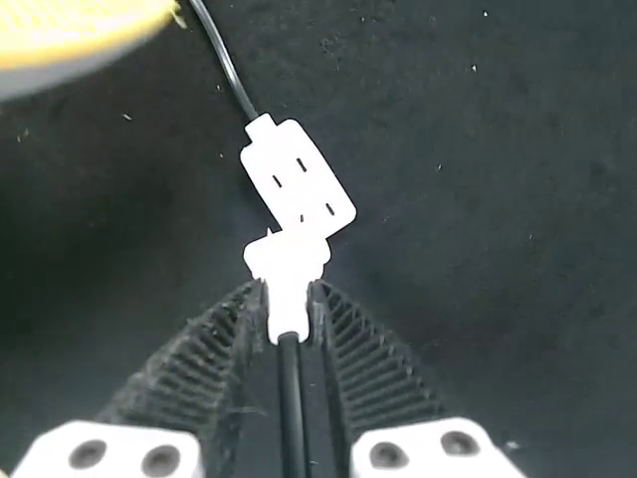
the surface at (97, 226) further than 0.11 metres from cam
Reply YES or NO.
YES
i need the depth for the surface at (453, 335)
Approximately 0.221 metres
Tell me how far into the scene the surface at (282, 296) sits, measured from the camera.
Approximately 0.127 metres
